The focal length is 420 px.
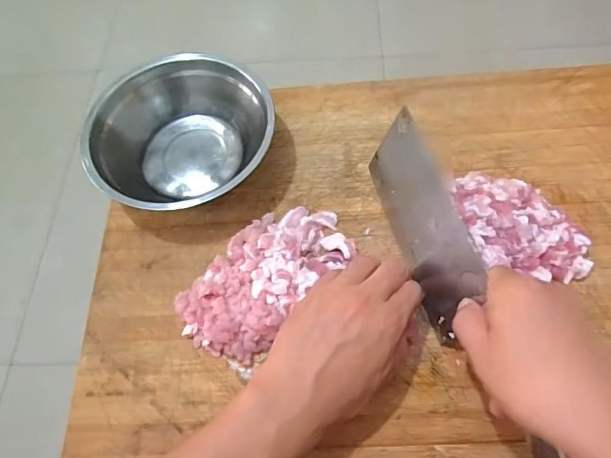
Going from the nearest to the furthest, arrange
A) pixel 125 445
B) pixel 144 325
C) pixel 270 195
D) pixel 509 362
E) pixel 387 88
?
1. pixel 509 362
2. pixel 125 445
3. pixel 144 325
4. pixel 270 195
5. pixel 387 88

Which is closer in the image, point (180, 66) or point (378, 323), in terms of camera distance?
point (378, 323)

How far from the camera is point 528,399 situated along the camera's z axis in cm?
22.4

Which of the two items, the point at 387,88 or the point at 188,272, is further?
the point at 387,88

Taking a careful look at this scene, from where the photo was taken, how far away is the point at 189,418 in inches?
13.49

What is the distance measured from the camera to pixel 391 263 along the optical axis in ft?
1.064

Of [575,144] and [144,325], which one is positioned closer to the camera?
[144,325]

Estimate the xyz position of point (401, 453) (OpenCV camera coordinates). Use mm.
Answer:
(73, 171, 320)

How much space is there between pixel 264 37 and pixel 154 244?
1.191 metres

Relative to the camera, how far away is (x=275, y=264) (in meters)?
0.367

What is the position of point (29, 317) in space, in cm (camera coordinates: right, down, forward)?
(-57.7, 18.5, 87.2)

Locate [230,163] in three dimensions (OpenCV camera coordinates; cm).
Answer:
(-8.1, -7.1, 45.1)

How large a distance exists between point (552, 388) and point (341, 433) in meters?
0.166

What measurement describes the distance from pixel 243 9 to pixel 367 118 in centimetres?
110.9

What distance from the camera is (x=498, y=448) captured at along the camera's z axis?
318 mm

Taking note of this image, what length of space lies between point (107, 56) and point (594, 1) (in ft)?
4.604

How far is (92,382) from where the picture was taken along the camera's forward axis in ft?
1.167

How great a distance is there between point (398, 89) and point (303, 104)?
11.0cm

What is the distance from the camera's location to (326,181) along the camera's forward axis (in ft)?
1.402

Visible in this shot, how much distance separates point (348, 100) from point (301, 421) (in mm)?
338

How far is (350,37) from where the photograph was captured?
1.431 meters

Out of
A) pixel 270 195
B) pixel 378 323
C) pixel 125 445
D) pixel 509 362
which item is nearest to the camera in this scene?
pixel 509 362

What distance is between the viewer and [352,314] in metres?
0.295
